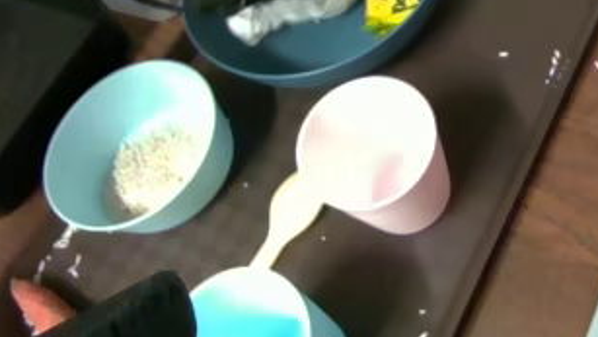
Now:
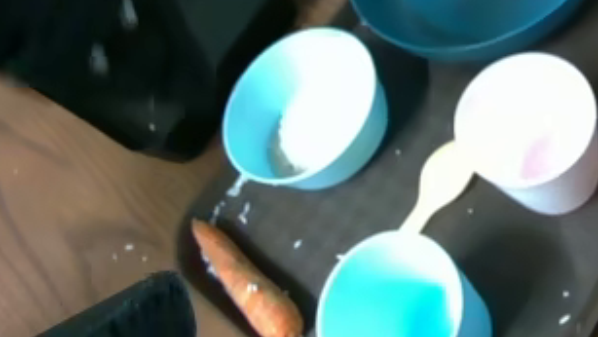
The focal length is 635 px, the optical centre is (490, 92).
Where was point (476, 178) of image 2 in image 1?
[325, 207]
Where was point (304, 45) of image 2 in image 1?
[137, 80]
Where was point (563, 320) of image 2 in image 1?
out of view
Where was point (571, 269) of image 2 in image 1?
[426, 287]
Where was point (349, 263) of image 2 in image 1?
hidden
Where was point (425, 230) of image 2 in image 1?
[275, 265]
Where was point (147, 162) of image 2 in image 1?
out of view
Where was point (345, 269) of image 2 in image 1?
hidden
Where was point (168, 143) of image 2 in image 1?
out of view
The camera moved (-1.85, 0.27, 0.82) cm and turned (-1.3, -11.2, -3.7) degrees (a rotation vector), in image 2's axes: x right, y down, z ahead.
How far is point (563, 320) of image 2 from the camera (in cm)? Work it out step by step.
Match in image 1: out of view, so can't triangulate
Estimated depth ≈ 35.9 cm
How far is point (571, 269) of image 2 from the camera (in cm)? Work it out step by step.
Match in image 1: (426, 287)
Lens distortion: small
Corrected for the turn = (426, 287) rotated by (1.3, 11.2, 3.7) degrees = (539, 270)
Parallax in x = 539 - 571 = -32 px
Pixels from centre = 539 - 490 = 49 px
Depth = (focal length · move right - pixels from centre · move ahead) / parallax = (635 · (-1.85) - 49 · 0.82) / (-32) = (-1174.75 - 40.18) / (-32) = -1214.93 / (-32) = 38.0 cm
